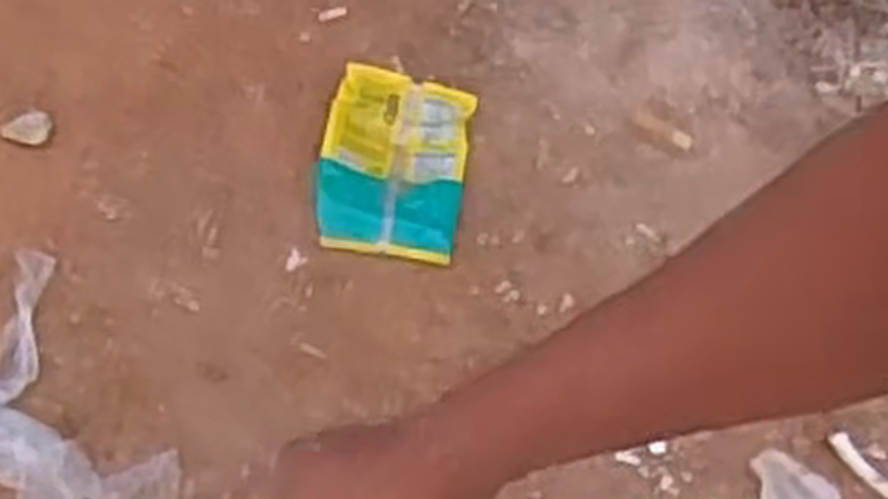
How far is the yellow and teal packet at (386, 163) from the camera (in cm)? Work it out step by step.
Opposite edges: (395, 70), (364, 254)
Real span ≈ 21.6 cm
Span in pixels = sqrt((395 - 364)^2 + (254 - 70)^2) = 187 px
Focal length ≈ 1460 px
Depth = focal length * real span / span in pixels = 1460 * 21.6 / 187 = 168.6 cm
